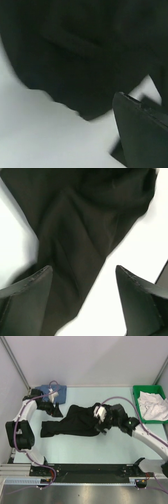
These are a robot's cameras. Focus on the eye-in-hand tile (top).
Input: what is distance of the surface at (39, 98) to the camera
[cm] A rough figure will do.
Output: 31
Input: Which of the black cloth at pixel (93, 19) and the surface at (145, 153) is at the front, depth-wise?
Output: surface at (145, 153)
Input: Guess how far the surface at (138, 150) is from the lens. [cm] A rough figure will do.
Output: 11
Input: What distance is there between the surface at (159, 16) and the black cloth at pixel (93, 19) in cm? A rough figure will do.
Output: 10
Input: Is the surface at (27, 138) at less than 20 centimetres from the camera? True or false?
Output: false
Input: Under 70 centimetres from the camera, the surface at (159, 16)? True or false?
Output: true
